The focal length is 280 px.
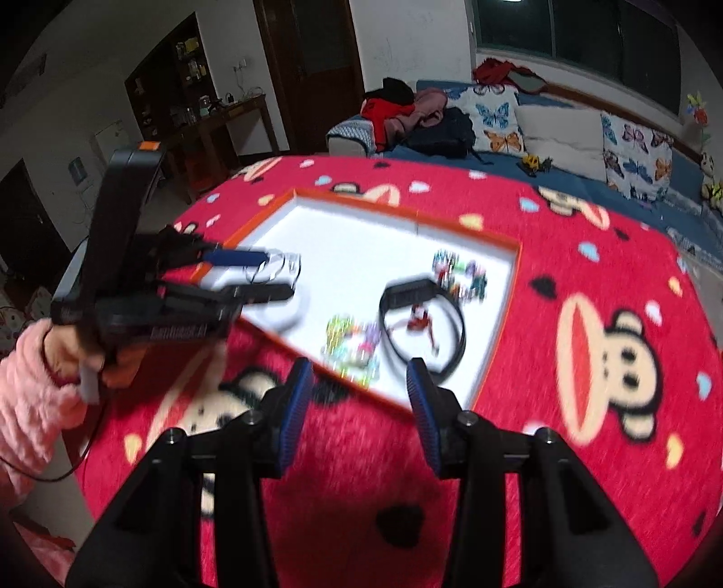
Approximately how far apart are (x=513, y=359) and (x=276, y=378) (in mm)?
195

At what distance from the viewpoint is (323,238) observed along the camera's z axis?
1.063 ft

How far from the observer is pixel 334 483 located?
155mm

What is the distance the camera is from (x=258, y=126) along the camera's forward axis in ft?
7.455

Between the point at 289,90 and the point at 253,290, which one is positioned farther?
the point at 289,90

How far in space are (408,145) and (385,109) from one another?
0.775 ft

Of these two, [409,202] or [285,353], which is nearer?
[285,353]

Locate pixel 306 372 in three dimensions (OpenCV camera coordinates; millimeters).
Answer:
(-23, 32, 111)

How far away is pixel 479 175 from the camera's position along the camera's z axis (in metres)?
0.397

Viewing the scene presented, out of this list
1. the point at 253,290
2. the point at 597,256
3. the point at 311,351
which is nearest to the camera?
the point at 253,290

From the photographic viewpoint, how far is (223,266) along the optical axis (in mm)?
219

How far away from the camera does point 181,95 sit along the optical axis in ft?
8.565

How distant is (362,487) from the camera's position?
15.2 centimetres

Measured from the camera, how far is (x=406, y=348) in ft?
0.709

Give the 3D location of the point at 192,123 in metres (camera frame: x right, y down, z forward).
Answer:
(-1.491, -1.510, 1.741)

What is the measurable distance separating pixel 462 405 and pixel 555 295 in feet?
0.499

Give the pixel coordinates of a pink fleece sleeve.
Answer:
(32,407)

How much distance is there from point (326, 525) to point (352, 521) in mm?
18
